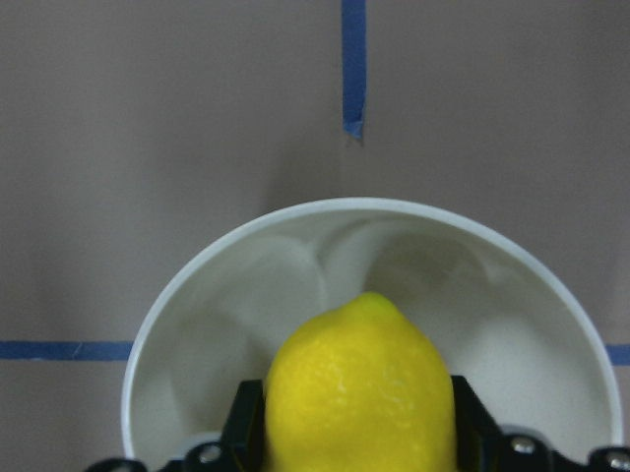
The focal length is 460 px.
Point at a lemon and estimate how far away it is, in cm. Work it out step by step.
Position in the image: (359, 388)
Opposite edges: (266, 382), (450, 382)
Span in the image = 450 - 266 = 184 px
Physical span ≈ 5.7 cm
Depth = focal length * physical span / span in the image = 460 * 5.7 / 184 = 14.2 cm
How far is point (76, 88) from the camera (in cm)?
20.3
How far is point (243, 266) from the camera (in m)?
0.177
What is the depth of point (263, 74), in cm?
19.3
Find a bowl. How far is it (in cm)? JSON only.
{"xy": [508, 328], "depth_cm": 18.9}
